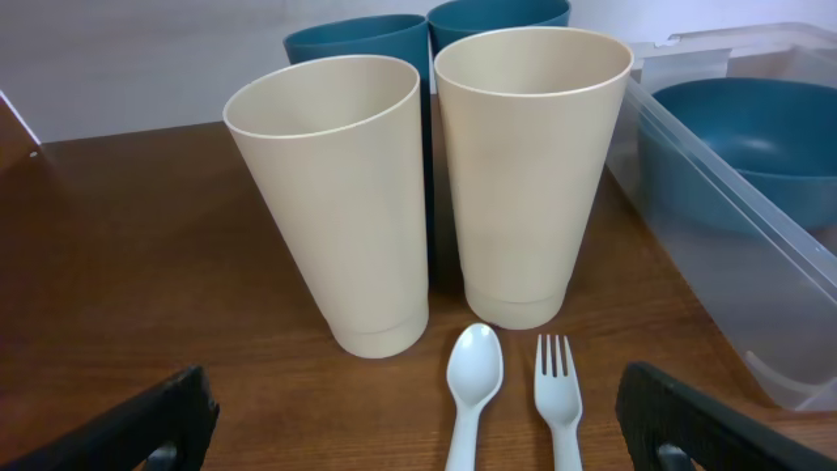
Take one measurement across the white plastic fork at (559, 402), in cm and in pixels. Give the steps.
Real size ≈ 2.6 cm
Endpoints: (535, 402), (582, 402)
Size in the image = 582 − 535 = 47 px
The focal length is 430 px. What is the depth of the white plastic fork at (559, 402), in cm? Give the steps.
Depth = focal length × real size / size in the image = 430 × 2.6 / 47 = 23.8 cm
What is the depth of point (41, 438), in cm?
26.0
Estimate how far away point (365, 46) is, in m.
0.24
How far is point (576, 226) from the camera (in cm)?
23.0
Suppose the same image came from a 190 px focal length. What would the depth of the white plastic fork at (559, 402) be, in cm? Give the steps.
Depth = focal length × real size / size in the image = 190 × 2.6 / 47 = 10.5 cm
